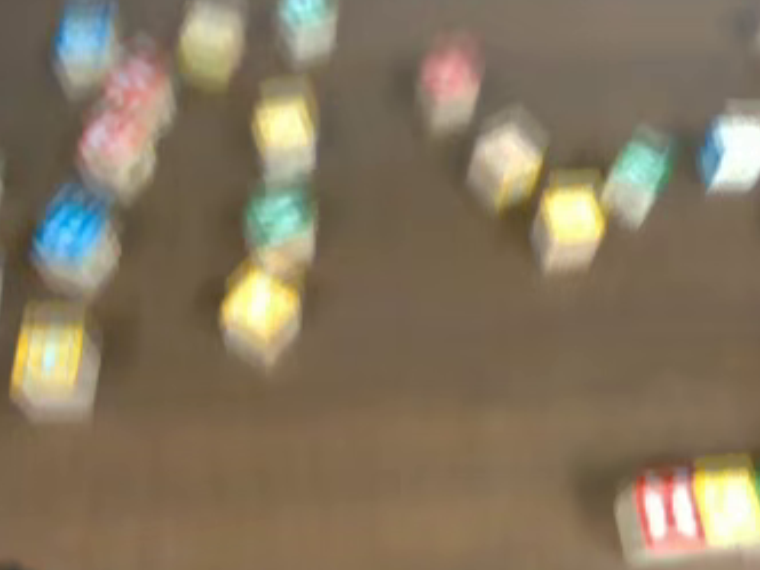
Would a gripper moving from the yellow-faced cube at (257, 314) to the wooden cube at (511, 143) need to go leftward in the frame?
No
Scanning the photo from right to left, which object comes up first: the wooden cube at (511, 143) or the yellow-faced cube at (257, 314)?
The wooden cube
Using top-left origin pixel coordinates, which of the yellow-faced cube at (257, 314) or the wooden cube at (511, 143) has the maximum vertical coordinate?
The yellow-faced cube
